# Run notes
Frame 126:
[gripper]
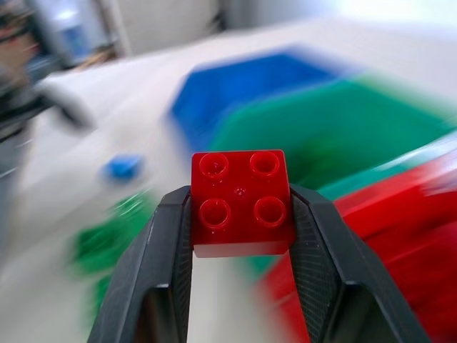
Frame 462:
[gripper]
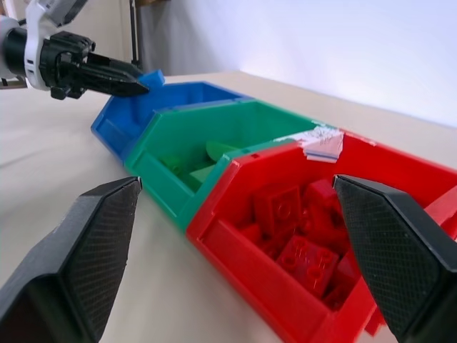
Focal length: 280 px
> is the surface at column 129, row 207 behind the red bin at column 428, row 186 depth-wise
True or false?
false
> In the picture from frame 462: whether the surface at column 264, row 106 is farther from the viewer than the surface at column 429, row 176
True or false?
true
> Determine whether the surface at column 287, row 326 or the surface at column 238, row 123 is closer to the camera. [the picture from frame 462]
the surface at column 287, row 326
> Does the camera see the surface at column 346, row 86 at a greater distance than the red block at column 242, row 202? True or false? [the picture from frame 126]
true
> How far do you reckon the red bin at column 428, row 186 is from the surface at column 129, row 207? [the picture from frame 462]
22.5 centimetres
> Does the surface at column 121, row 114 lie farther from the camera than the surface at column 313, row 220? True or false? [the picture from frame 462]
true
